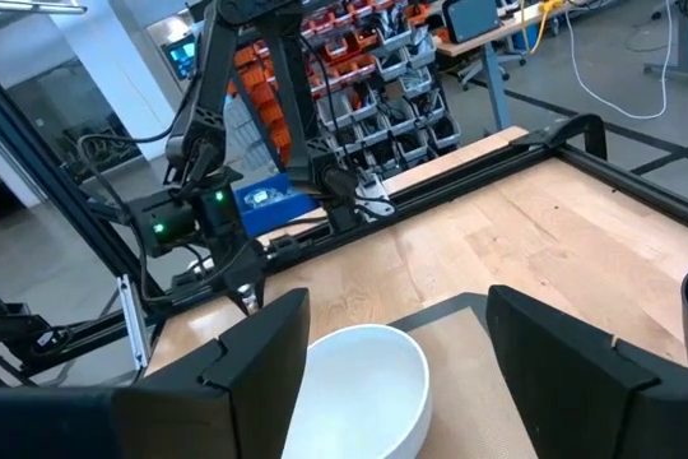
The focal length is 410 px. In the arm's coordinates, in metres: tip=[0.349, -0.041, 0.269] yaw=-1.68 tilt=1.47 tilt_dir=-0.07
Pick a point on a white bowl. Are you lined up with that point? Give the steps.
White bowl: at (362, 415)
Where the gripper would land if lowered vertically: below the image
Offset right in the image ≈ -0.111 m
Offset up in the image ≈ 0.194 m
Image right, in the arm's axes = (cos(yaw), sin(yaw)) = (cos(-1.68), sin(-1.68)) = (-0.109, -0.994)
Image up, in the arm's axes = (-sin(yaw), cos(yaw)) = (0.994, -0.109)
Move = offset right * image right + offset up * image up = -0.111 * (-0.109, -0.994) + 0.194 * (0.994, -0.109) = (0.205, 0.089) m
New position = tip + move = (0.349, -0.041) + (0.205, 0.089) = (0.554, 0.048) m
Distance to move = sqrt(0.205^2 + 0.089^2) = 0.223 m
Lined up (within 0.02 m)? 0.223 >= 0.02, so no
